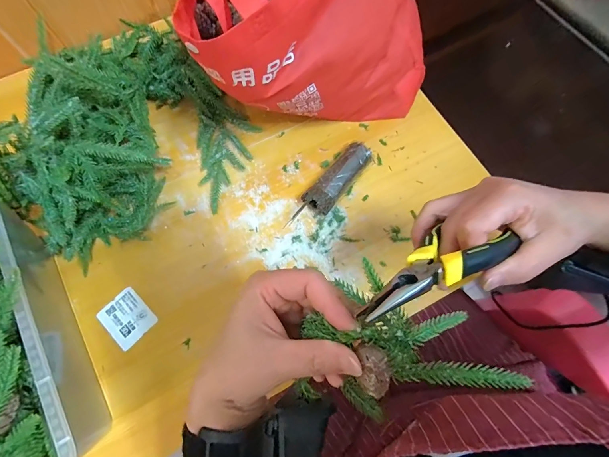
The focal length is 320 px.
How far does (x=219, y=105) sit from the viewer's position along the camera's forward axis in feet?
1.47

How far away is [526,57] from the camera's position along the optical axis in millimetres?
557

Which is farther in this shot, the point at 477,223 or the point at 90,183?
the point at 90,183

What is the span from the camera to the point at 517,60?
1.891 ft

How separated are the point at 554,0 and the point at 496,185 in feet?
1.61

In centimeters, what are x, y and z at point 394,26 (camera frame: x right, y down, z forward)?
(10.8, -24.2, 38.0)

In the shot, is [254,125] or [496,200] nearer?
[496,200]

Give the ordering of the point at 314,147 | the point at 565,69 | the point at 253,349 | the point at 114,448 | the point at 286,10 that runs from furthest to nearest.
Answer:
1. the point at 565,69
2. the point at 314,147
3. the point at 114,448
4. the point at 286,10
5. the point at 253,349

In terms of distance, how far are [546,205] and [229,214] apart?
1.071 feet

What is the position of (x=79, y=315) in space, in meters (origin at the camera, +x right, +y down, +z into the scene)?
(-0.266, 0.103, 0.370)

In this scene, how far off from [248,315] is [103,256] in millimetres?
299

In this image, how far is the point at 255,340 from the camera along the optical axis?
0.618 ft

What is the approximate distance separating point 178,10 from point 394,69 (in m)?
0.28

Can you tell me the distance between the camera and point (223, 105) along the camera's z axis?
448 mm

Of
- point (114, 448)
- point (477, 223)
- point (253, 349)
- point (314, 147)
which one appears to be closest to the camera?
point (253, 349)

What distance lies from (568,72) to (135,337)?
0.72m

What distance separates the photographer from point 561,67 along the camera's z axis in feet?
1.67

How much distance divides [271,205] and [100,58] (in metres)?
0.27

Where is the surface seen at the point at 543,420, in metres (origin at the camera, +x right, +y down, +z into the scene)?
(0.148, 0.120, 0.200)

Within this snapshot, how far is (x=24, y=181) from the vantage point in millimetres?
316

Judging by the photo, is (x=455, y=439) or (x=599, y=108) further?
(x=599, y=108)

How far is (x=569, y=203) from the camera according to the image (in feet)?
0.73

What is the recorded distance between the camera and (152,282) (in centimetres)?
38.3
